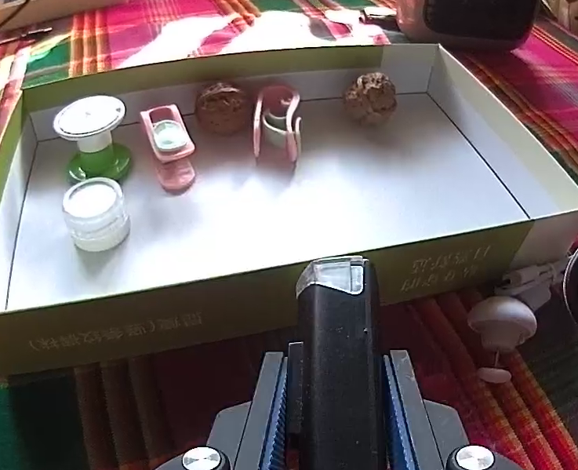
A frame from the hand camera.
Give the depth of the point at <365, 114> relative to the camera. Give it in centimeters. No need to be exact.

Approximately 24 centimeters

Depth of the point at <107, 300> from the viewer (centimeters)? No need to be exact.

Approximately 13 centimeters

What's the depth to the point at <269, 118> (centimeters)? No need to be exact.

Approximately 24 centimeters

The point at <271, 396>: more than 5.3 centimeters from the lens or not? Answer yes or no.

Yes

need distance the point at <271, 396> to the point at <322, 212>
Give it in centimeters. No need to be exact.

Approximately 12 centimeters

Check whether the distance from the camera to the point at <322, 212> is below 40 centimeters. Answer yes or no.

Yes

